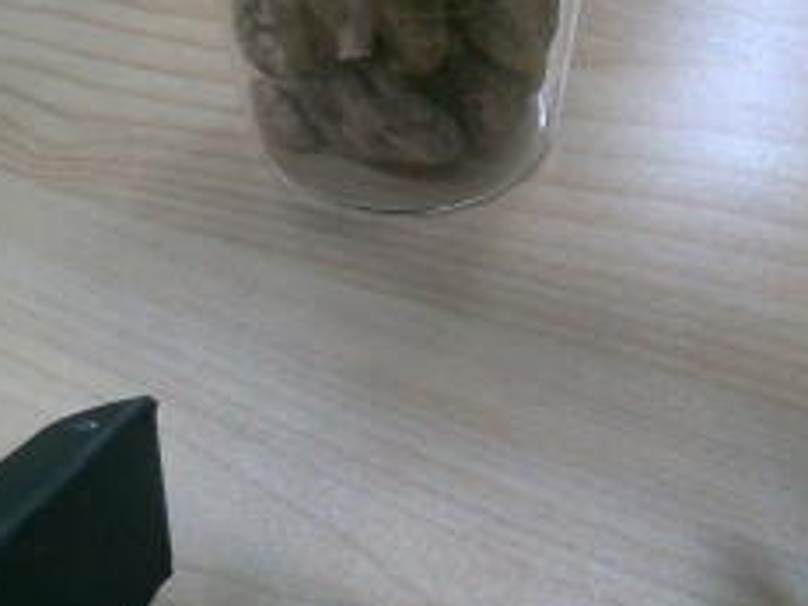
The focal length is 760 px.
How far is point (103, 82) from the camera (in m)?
0.17
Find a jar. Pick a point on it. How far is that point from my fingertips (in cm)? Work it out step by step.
Where the fingertips would meet: pixel (499, 422), depth ~ 11.2 cm
Jar: pixel (400, 50), depth ~ 11.7 cm
Forward = object depth - fingertip depth = 11.7 - 11.2 = 0.5 cm
Right of the fingertips ~ -1.5 cm
Down from the fingertips ~ -5.7 cm
Straight-line distance = sqrt(forward**2 + right**2 + down**2) = sqrt(0.5**2 + (-1.5)**2 + (-5.7)**2) = 5.9 cm
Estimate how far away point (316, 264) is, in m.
0.14
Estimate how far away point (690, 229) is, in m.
0.14
